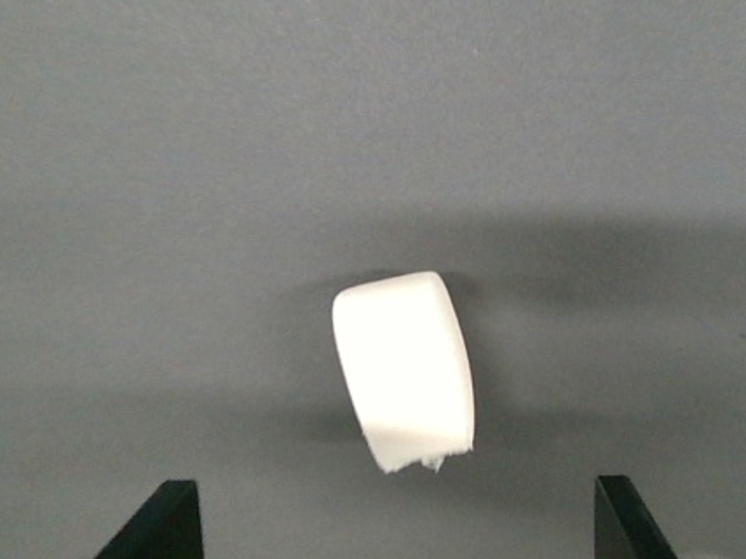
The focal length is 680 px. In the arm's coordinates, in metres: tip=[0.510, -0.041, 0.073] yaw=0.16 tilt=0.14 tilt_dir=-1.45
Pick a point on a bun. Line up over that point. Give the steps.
Bun: pixel (403, 368)
Spot straight below the gripper: (410, 433)
Offset right in the picture: about -0.002 m
Offset up in the picture: about 0.021 m
Picture right, in the arm's axes = (cos(yaw), sin(yaw)) = (cos(0.16), sin(0.16)) = (0.987, 0.159)
Picture up, in the arm's axes = (-sin(yaw), cos(yaw)) = (-0.159, 0.987)
Move = offset right * picture right + offset up * picture up = -0.002 * (0.987, 0.159) + 0.021 * (-0.159, 0.987) = (-0.005, 0.020) m
Target = tip + move = (0.510, -0.041) + (-0.005, 0.020) = (0.505, -0.021) m
Length of the move = sqrt((-0.005)^2 + 0.020^2) = 0.021 m
Already lined up (within 0.02 m)? 0.021 >= 0.02, so no
